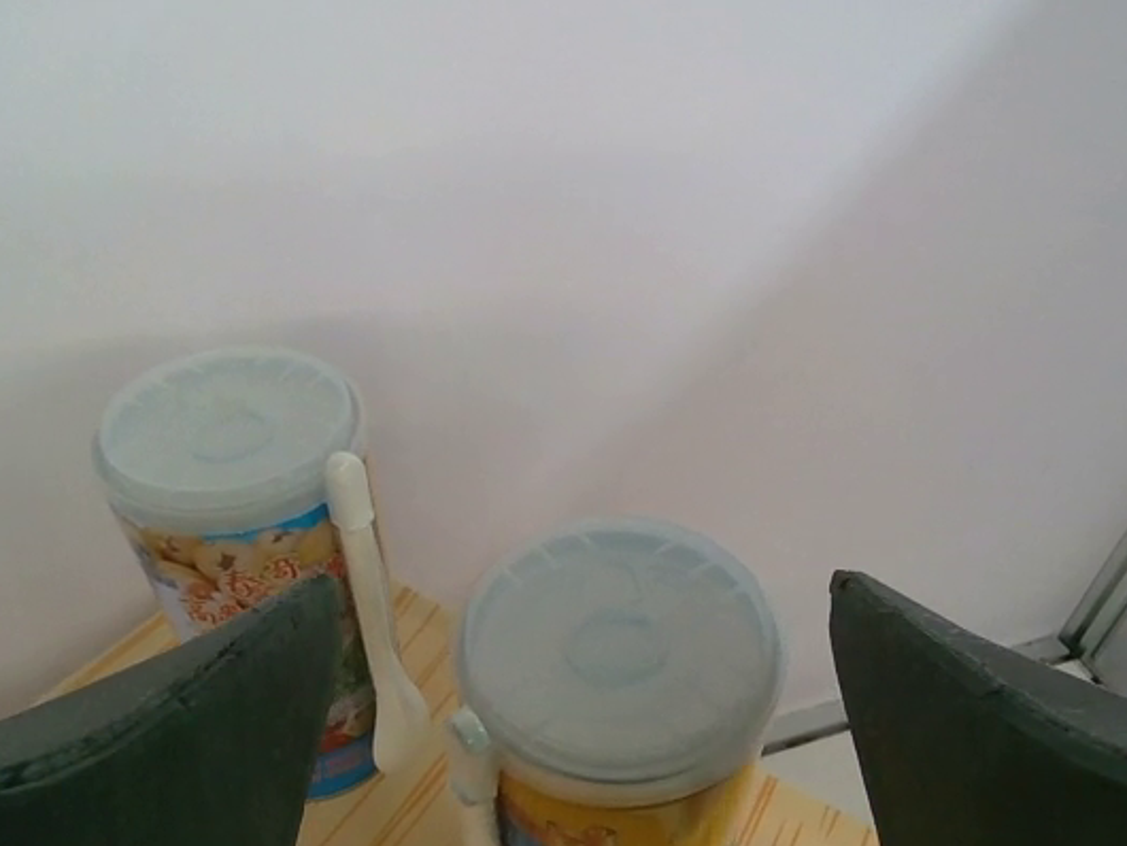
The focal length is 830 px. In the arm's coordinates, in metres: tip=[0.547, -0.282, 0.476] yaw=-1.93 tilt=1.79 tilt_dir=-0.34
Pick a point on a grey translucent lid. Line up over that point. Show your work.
Grey translucent lid: pixel (619, 647)
Where the gripper would land: (578, 649)
Gap right in the picture ~ 0.008 m
Gap up in the picture ~ 0.001 m
Picture right, in the arm's axes = (cos(yaw), sin(yaw)) = (cos(-1.93), sin(-1.93)) = (-0.352, -0.936)
Picture up, in the arm's axes = (-sin(yaw), cos(yaw)) = (0.936, -0.352)
Move = gap right * picture right + gap up * picture up = 0.008 * (-0.352, -0.936) + 0.001 * (0.936, -0.352) = (-0.002, -0.008) m
Goal = tip + move = (0.547, -0.282) + (-0.002, -0.008) = (0.545, -0.290) m
Distance to move = sqrt((-0.002)**2 + (-0.008)**2) = 0.008 m
Lined up before the move (within 0.02 m)? 0.008 < 0.02, so yes
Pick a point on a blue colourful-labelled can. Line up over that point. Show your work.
Blue colourful-labelled can: pixel (217, 577)
Where the gripper would land: (578, 649)
Gap right in the picture ~ -0.087 m
Gap up in the picture ~ 0.042 m
Picture right, in the arm's axes = (cos(yaw), sin(yaw)) = (cos(-1.93), sin(-1.93)) = (-0.352, -0.936)
Picture up, in the arm's axes = (-sin(yaw), cos(yaw)) = (0.936, -0.352)
Move = gap right * picture right + gap up * picture up = -0.087 * (-0.352, -0.936) + 0.042 * (0.936, -0.352) = (0.070, 0.067) m
Goal = tip + move = (0.547, -0.282) + (0.070, 0.067) = (0.617, -0.215) m
Distance to move = sqrt(0.070**2 + 0.067**2) = 0.097 m
Lined up before the move (within 0.02 m)? 0.097 >= 0.02, so no
